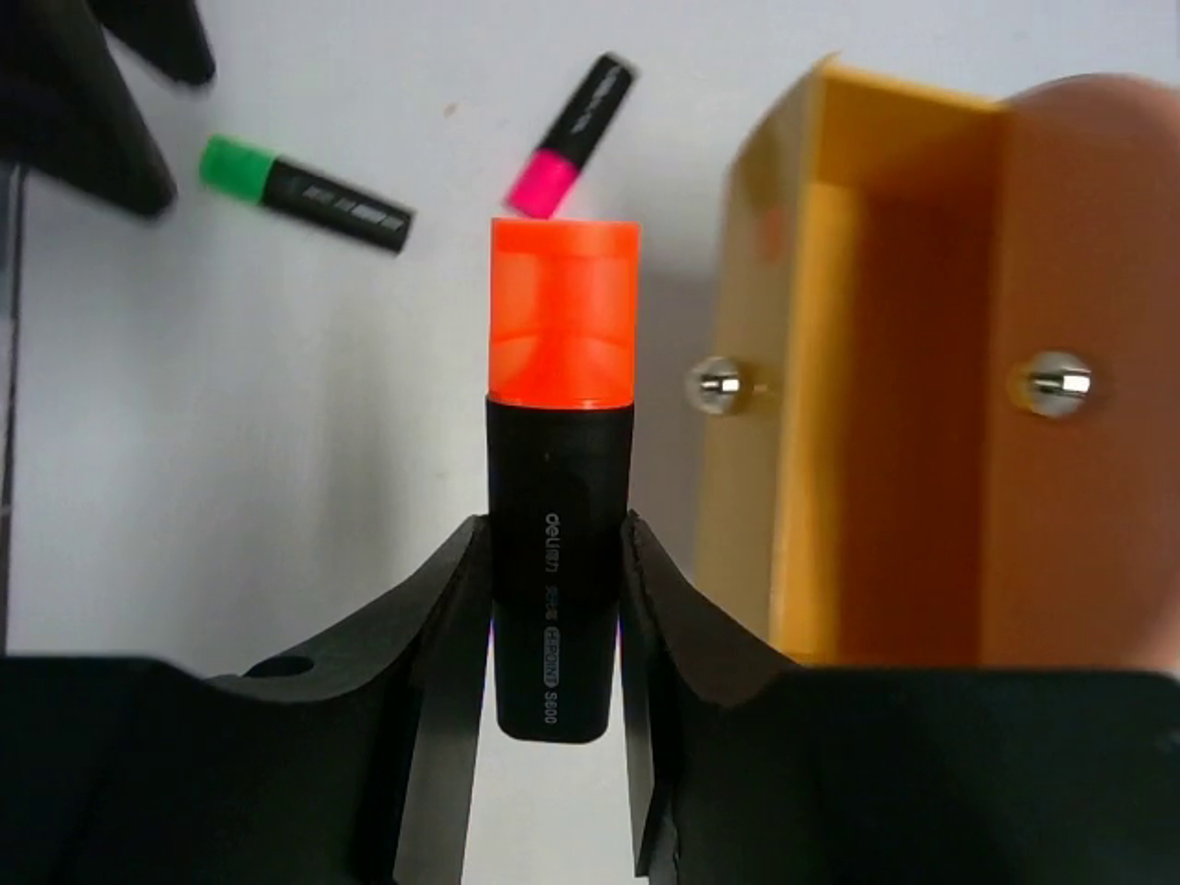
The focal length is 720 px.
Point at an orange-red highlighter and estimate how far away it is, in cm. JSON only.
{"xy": [563, 275], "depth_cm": 12.6}
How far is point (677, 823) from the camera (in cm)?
6.3
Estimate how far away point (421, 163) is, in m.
0.39
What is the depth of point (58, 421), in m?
0.35
